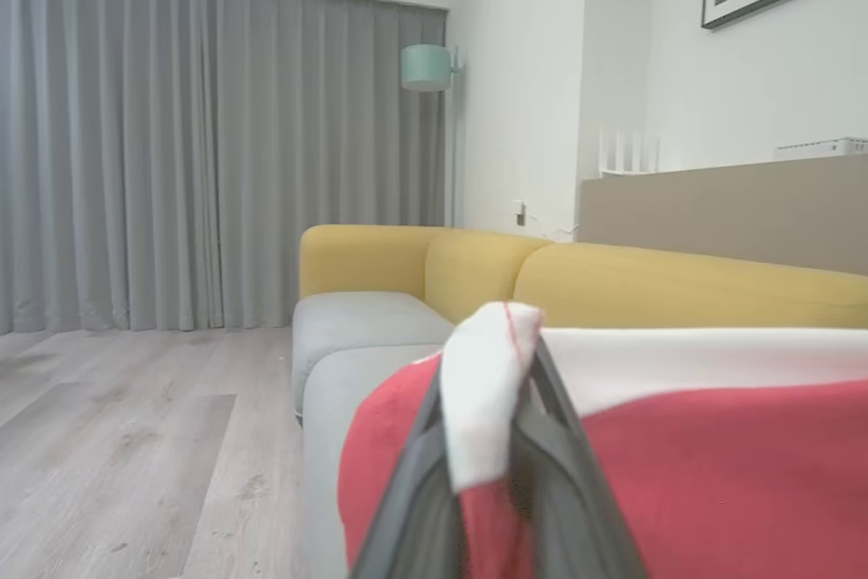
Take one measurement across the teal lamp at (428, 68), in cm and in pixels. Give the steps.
Actual span ≈ 34.1 cm
Opposite edges: (401, 68), (460, 68)
Span in the image = 460 - 401 = 59 px
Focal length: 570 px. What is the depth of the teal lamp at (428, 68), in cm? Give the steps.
Distance from the camera = focal length · actual span / span in the image = 570 · 34.1 / 59 = 329.4 cm
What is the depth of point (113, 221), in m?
3.262
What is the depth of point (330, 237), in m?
2.829
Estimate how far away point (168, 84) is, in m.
3.276
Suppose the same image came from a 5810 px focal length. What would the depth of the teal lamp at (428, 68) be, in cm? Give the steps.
Distance from the camera = focal length · actual span / span in the image = 5810 · 34.1 / 59 = 3358.0 cm
